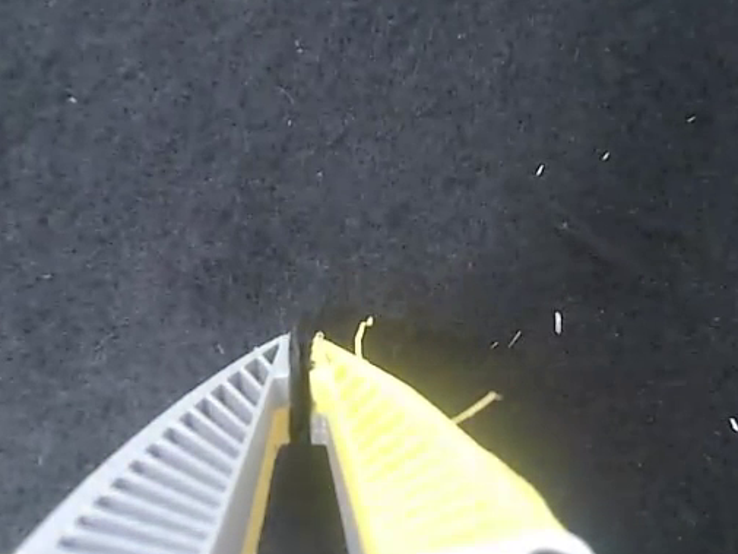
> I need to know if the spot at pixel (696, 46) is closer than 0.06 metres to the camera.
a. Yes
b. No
b
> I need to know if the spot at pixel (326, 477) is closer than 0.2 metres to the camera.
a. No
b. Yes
b
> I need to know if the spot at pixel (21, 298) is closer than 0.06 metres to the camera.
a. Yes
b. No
b
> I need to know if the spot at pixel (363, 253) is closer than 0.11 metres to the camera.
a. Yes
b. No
b
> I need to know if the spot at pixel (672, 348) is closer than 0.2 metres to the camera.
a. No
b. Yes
b
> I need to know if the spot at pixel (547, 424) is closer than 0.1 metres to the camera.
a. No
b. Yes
a
